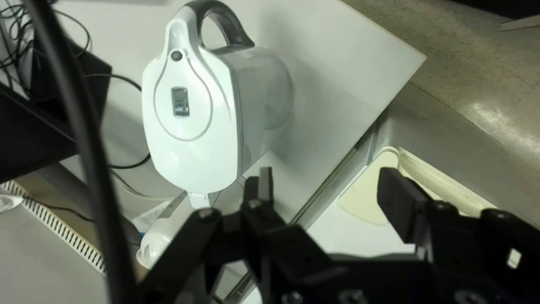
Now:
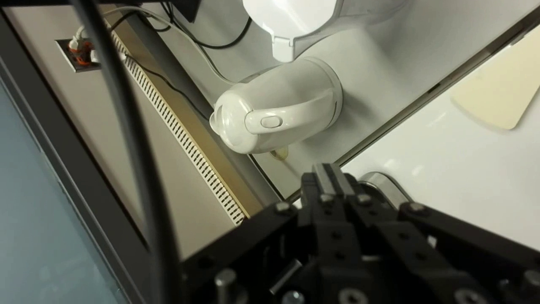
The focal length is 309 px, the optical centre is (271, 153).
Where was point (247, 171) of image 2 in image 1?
hidden
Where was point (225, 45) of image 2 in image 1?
[135, 165]
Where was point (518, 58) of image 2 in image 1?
[374, 175]
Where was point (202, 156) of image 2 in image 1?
hidden
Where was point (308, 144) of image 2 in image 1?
hidden
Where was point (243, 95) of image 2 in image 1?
[167, 232]
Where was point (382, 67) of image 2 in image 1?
[283, 170]
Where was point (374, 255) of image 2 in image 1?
on the gripper
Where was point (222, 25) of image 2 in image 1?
[128, 148]
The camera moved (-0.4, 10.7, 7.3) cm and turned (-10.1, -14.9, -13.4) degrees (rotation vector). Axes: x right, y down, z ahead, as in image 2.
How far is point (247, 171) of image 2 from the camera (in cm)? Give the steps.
Match in image 1: hidden, so can't triangulate
Estimated depth ≈ 87.2 cm
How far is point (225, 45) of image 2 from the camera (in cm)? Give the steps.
Match in image 1: (135, 165)
Lens distortion: small
With the camera's turn undone = (135, 165) rotated by (10.1, 14.9, 13.4) degrees = (228, 90)
Shift in y = 90 - 45 = 45 px
Pixels from centre = 90 - 153 = -63 px
Depth = (focal length · move down - pixels from centre · move ahead) / shift = (309 · 10.7 - (-63) · 7.3) / 45 = (3306.3 - (-459.9)) / 45 = 3766.2 / 45 = 83.7 cm
